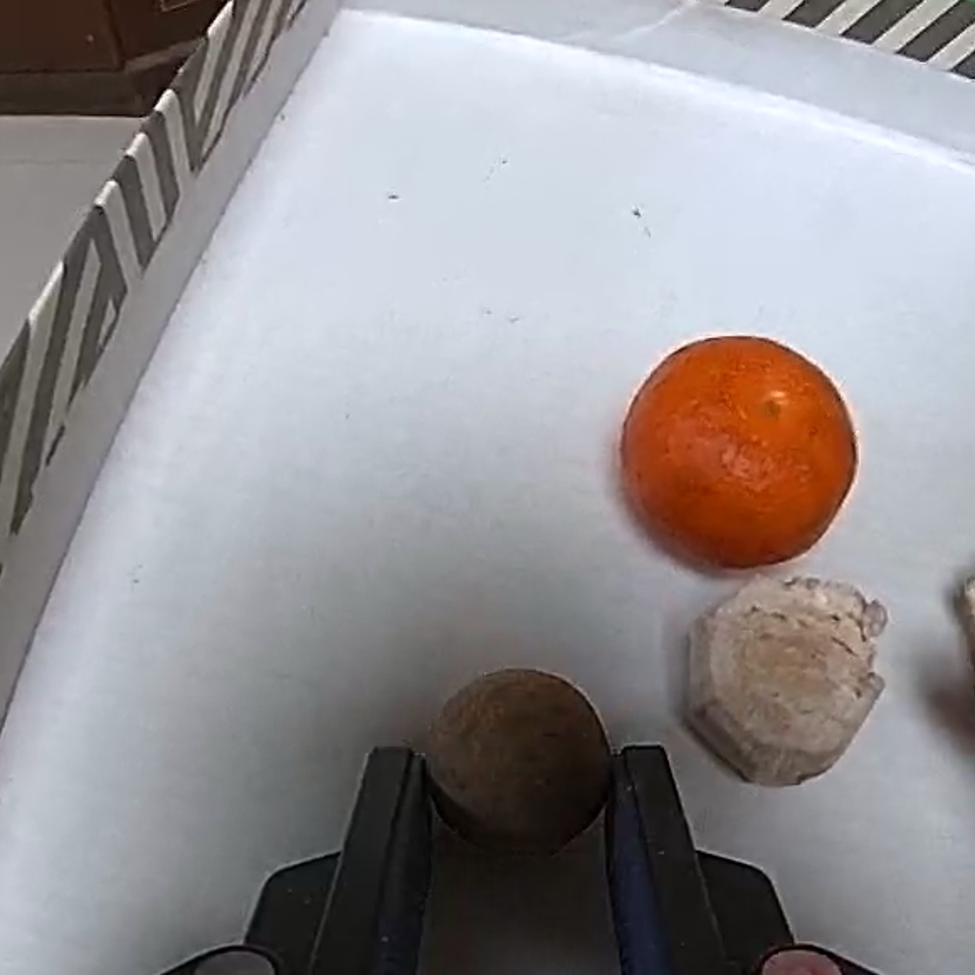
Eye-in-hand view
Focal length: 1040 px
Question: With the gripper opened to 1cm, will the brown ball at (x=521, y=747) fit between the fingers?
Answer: No

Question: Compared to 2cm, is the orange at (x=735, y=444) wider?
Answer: Yes

